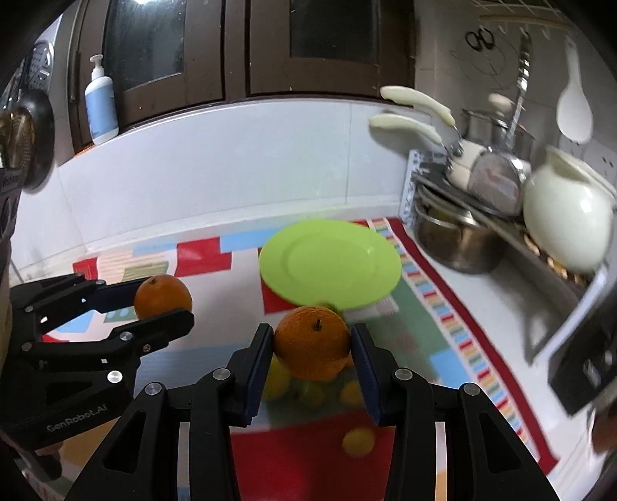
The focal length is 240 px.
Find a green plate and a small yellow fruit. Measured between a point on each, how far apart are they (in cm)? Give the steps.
Green plate: pixel (343, 265), depth ≈ 37.4 cm
Small yellow fruit: pixel (358, 441), depth ≈ 15.9 cm
Offset in the image plane ≈ 15.0 cm
Depth offset = 37.4 − 15.9 = 21.5 cm
Total distance = √(offset in the image plane² + depth offset²) = √(15.0² + 21.5²) = 26.2 cm
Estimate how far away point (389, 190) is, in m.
0.470
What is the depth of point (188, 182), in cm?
35.8
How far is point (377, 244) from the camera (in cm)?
40.0
